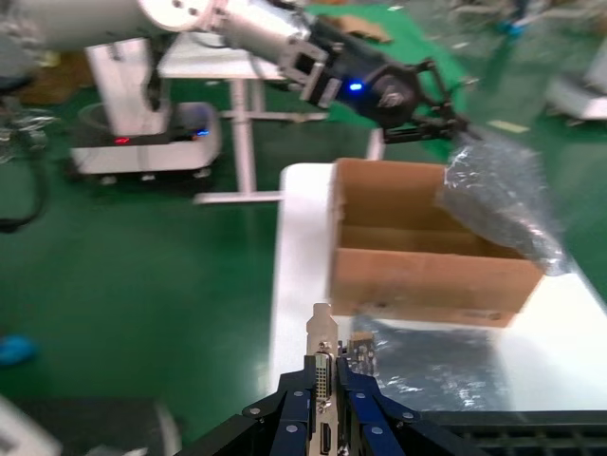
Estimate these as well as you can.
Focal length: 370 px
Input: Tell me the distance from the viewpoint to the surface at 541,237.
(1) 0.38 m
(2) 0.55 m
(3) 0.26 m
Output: 1
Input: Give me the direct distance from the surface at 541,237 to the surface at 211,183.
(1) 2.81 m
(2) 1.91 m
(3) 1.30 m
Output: 2
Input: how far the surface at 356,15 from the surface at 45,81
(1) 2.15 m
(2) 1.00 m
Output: 1
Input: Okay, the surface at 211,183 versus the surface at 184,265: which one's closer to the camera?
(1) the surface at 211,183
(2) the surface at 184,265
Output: 2
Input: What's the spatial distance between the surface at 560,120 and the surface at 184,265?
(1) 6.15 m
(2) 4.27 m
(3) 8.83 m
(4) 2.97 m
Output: 4
